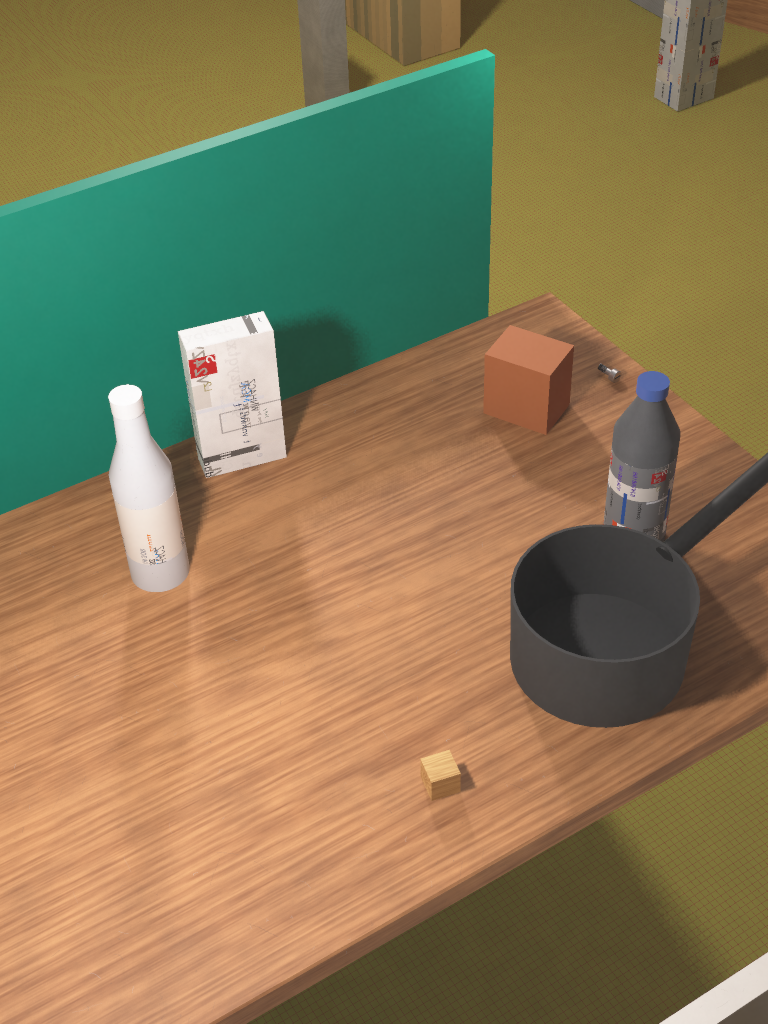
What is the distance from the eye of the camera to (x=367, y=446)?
1.591 metres

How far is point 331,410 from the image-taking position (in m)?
1.637

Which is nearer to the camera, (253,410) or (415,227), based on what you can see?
(253,410)

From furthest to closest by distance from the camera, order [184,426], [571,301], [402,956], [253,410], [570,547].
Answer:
1. [571,301]
2. [402,956]
3. [184,426]
4. [253,410]
5. [570,547]

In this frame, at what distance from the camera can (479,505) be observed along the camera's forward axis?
1.518 m

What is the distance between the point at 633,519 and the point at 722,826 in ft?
3.010

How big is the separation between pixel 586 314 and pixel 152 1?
1976 millimetres

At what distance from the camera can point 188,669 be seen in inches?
53.83

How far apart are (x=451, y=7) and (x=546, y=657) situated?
3.043m

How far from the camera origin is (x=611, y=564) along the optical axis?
1.386m

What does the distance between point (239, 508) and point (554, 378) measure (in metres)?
0.368

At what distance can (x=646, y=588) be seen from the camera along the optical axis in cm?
138.4

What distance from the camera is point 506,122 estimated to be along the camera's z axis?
3.706 meters

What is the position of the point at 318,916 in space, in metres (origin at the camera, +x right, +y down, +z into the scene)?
(-0.054, 0.331, 1.174)

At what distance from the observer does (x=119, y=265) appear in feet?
5.252

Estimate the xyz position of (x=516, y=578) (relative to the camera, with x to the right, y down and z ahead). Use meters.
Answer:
(0.122, 0.061, 1.321)
